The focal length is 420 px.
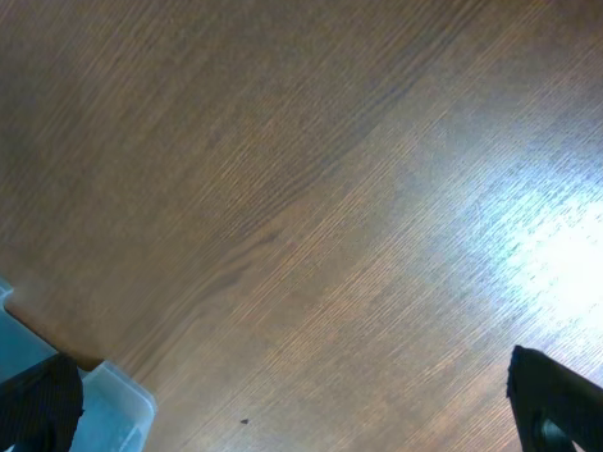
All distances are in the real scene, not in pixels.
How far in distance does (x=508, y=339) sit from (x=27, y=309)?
1.399 feet

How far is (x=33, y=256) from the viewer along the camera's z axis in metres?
0.35

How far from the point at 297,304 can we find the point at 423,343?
11.5 centimetres

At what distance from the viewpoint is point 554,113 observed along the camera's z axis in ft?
1.08

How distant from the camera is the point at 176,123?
32.8cm

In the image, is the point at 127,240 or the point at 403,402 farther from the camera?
the point at 403,402

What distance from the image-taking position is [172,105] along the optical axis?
32.6cm

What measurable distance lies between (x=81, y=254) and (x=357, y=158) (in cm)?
24.9

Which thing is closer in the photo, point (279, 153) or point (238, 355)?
point (279, 153)

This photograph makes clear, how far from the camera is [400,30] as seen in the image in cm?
31.7

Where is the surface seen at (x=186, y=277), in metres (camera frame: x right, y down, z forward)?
(-0.100, 0.044, 0.354)

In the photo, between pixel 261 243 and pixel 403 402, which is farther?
pixel 403 402

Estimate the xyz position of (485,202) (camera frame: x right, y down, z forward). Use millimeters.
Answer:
(148, -19, 344)

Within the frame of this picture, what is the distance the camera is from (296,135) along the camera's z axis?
0.33 m

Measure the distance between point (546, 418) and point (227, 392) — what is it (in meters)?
0.34

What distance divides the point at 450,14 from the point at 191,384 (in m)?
0.38

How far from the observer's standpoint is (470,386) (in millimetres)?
376

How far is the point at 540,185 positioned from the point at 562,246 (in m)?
0.06

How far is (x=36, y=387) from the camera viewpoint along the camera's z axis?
0.07 meters

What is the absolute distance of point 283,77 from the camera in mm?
322

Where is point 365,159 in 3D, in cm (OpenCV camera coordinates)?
(5.1, -5.3, 33.6)
